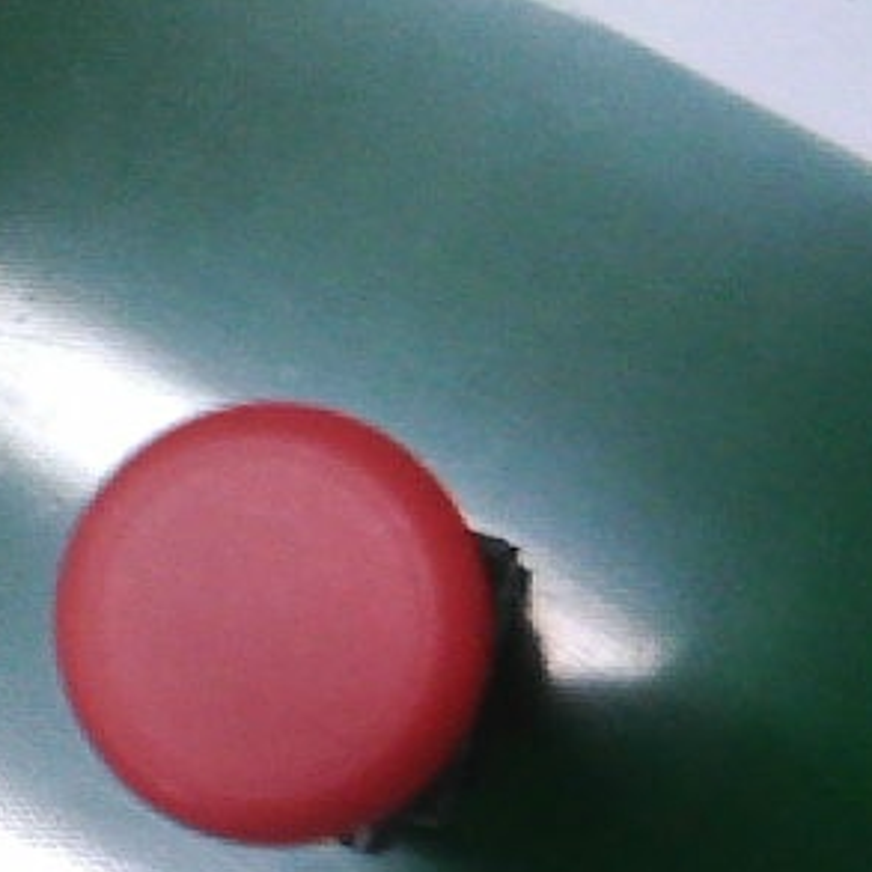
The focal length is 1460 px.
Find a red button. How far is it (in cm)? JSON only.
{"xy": [278, 593], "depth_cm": 10.7}
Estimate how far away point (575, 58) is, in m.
0.200
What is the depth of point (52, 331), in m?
0.204
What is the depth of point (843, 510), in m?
0.194
